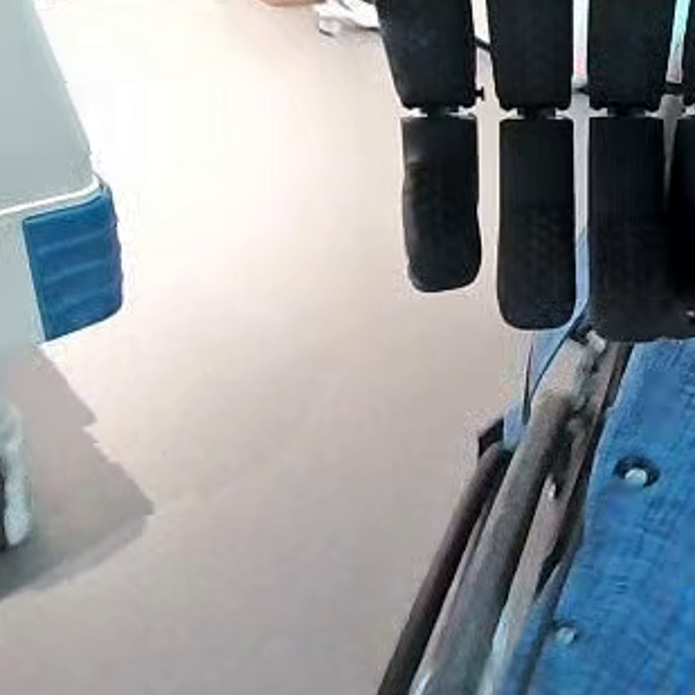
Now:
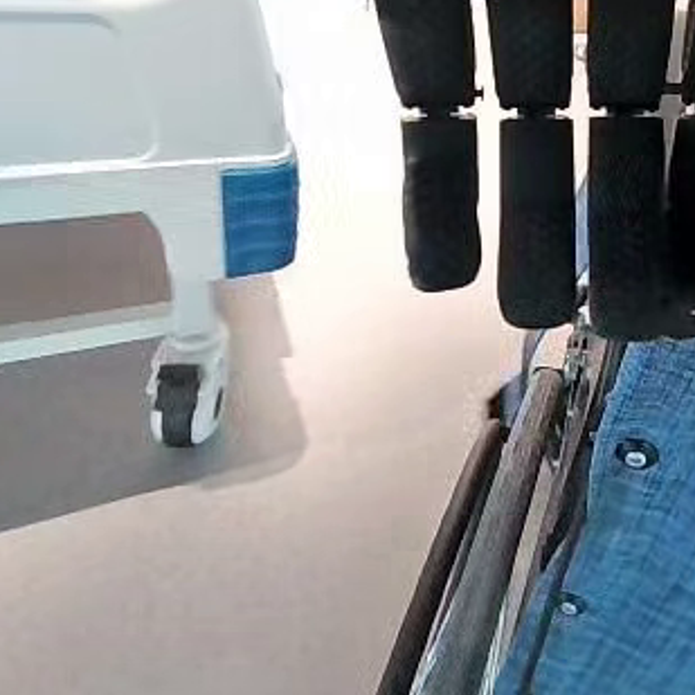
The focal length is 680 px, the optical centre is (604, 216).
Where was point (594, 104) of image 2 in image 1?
moved
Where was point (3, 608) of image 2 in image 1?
out of view
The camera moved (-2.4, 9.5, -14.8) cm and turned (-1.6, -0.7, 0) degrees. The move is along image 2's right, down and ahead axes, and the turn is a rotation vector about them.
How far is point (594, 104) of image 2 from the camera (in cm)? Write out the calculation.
Same point in image 1: it moved, so can't triangulate
Depth by eye ≈ 11.6 cm
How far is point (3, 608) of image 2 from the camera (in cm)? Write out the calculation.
Same point in image 1: out of view, so can't triangulate
Depth by eye ≈ 50.6 cm
